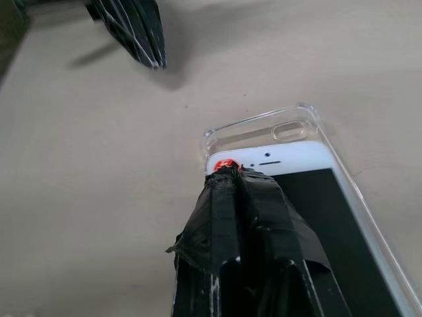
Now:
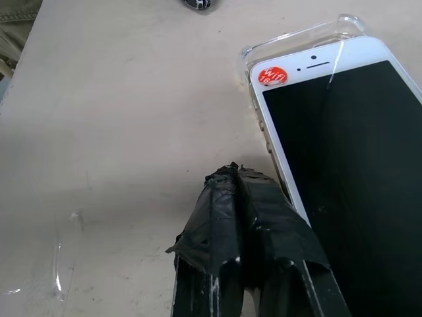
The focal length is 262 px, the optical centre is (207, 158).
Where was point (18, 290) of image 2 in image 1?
out of view
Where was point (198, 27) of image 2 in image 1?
[164, 101]
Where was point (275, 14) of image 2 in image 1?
[239, 95]
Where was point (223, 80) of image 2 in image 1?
[186, 161]
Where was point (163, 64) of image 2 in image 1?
[128, 138]
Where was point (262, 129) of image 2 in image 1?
hidden
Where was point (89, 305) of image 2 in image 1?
out of view
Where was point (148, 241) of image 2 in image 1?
out of view
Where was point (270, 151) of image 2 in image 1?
hidden
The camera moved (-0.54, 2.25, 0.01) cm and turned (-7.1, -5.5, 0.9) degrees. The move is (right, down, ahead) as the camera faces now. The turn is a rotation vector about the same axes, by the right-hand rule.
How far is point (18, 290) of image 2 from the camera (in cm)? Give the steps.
Same point in image 1: out of view, so can't triangulate
Estimated depth ≈ 9.8 cm
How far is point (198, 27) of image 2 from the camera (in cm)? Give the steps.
Same point in image 1: (164, 101)
Lens distortion: small
Corrected for the turn = (164, 101) rotated by (7.1, 5.5, -0.9) degrees = (187, 67)
Parallax in y = 67 - 27 = 40 px
Pixels from centre = 67 - 158 = -91 px
Depth = (focal length * move down - pixels from centre * move ahead) / parallax = (262 * 2.25 - (-91) * 0.01) / 40 = (589.5 - (-0.91)) / 40 = 590.41 / 40 = 14.8 cm
